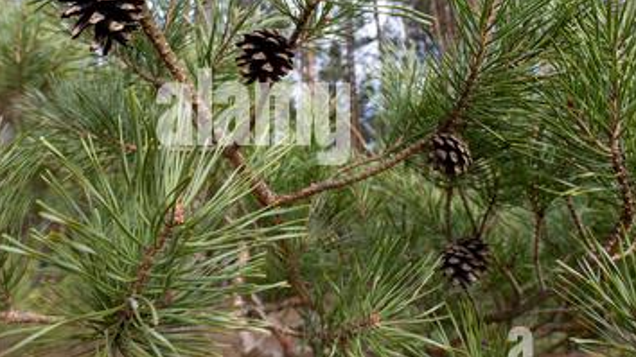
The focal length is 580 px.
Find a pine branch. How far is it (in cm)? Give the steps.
Position in the image: (354, 176)
Endpoints: (277, 205), (426, 146)
Apparent span = sqrt((426 - 277)^2 + (205 - 146)^2) = 160 px
Physical span: about 10.2 cm
Distance from the camera = focal length * physical span / apparent span = 580 * 10.2 / 160 = 37.0 cm
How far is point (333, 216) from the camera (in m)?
0.516
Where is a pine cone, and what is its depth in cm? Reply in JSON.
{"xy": [103, 6], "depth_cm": 31.0}
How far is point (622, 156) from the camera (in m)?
0.346
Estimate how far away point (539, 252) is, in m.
0.546
